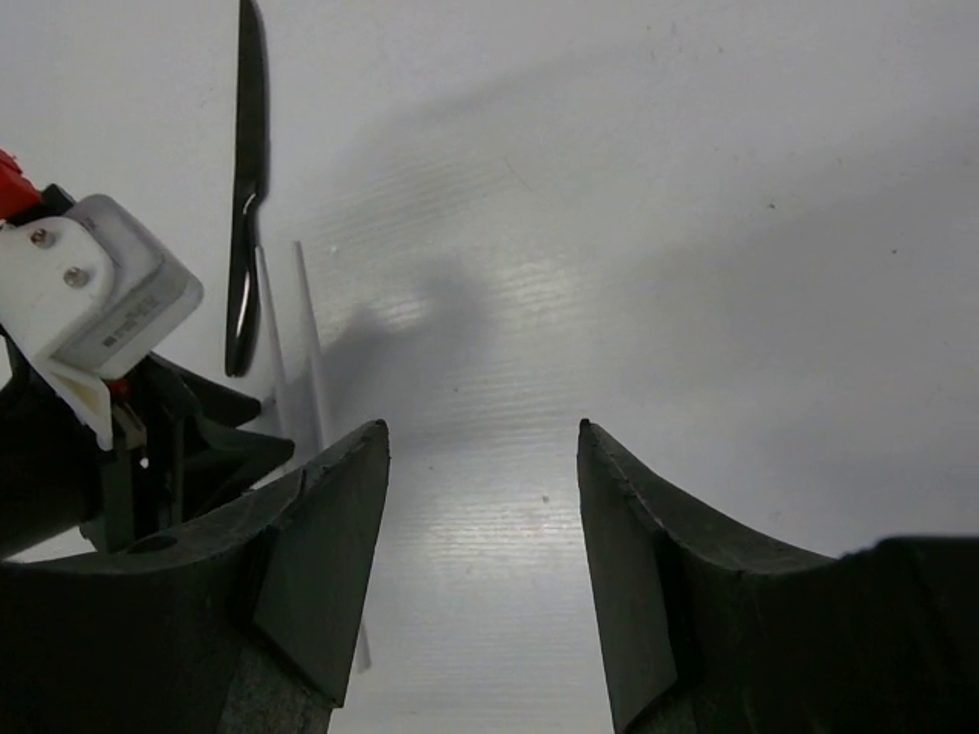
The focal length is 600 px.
Input: Along the gripper's forward direction, how far do the fingertips have left to the thin white stick @ (314, 350)? Report lengths in meters.
Output: Approximately 0.129 metres.
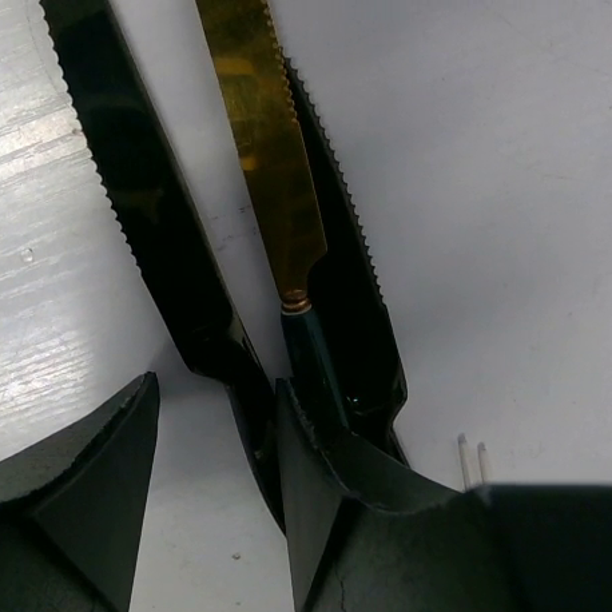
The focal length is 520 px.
Input: Along the gripper's forward direction, how far do the fingertips have left to the gold serrated blade @ (235, 24)? Report lengths in meters.
Output: Approximately 0.041 metres.
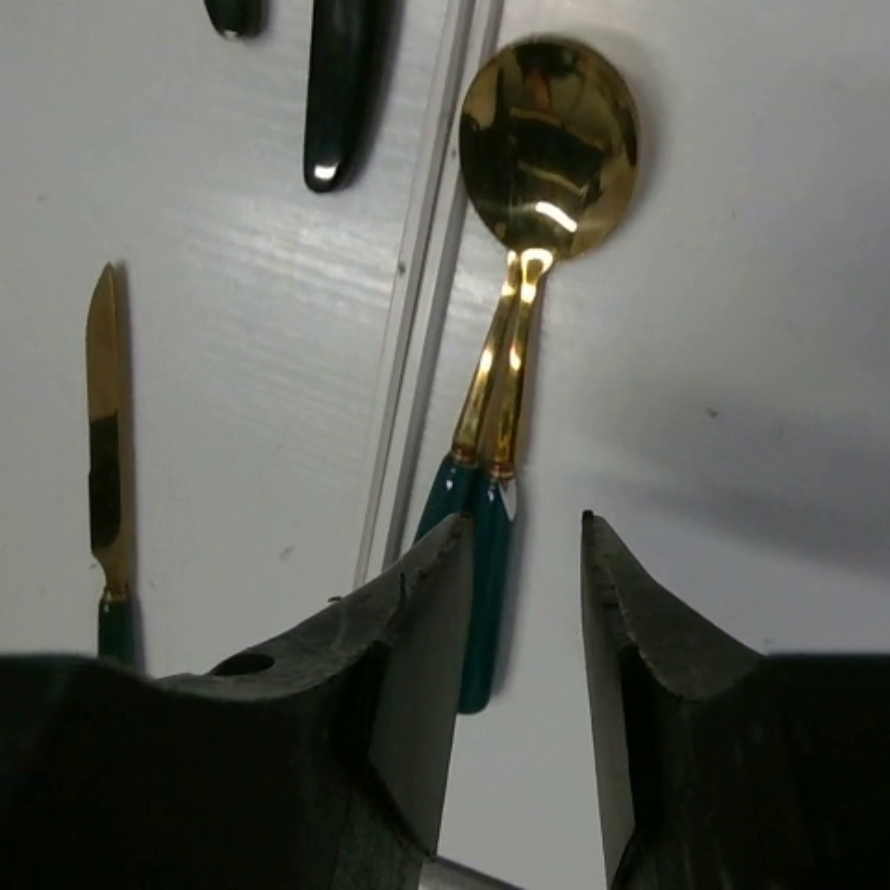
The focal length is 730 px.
Input: Along the gripper's forward direction, how far do the fingertips have left to the serrated gold knife @ (110, 399)? Report lengths in meters.
Output: Approximately 0.066 metres.
